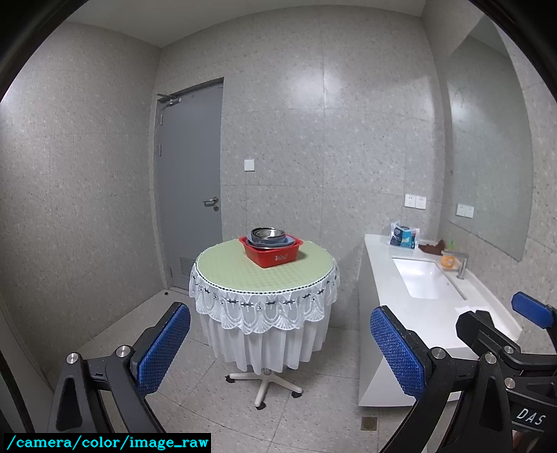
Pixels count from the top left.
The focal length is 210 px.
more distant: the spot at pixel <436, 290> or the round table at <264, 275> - The spot at pixel <436, 290>
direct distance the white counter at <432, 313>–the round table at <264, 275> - 24.9 inches
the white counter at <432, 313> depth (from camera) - 23.4 inches
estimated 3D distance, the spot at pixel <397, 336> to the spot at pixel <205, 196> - 74.7 inches
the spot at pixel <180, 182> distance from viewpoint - 72.2 inches
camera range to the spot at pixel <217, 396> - 39.8 inches
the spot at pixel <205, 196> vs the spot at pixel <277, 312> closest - The spot at pixel <277, 312>
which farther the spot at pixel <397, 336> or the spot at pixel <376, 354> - The spot at pixel <376, 354>
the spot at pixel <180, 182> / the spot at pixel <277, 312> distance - 66.2 inches
